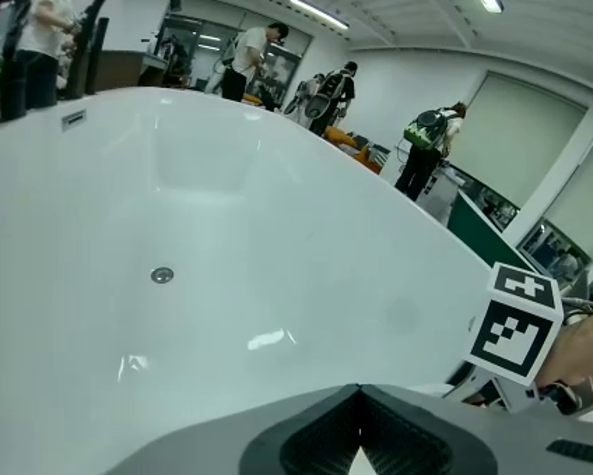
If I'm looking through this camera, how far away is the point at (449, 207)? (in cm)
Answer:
Depth: 235 cm.
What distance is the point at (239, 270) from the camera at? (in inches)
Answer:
Its depth is about 28 in.
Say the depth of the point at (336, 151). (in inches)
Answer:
Roughly 24 in.
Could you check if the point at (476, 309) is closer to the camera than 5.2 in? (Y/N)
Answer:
N
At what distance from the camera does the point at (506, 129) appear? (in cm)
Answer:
192 cm or so.
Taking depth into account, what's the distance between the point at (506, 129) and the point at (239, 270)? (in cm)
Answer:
Best guess: 357 cm.
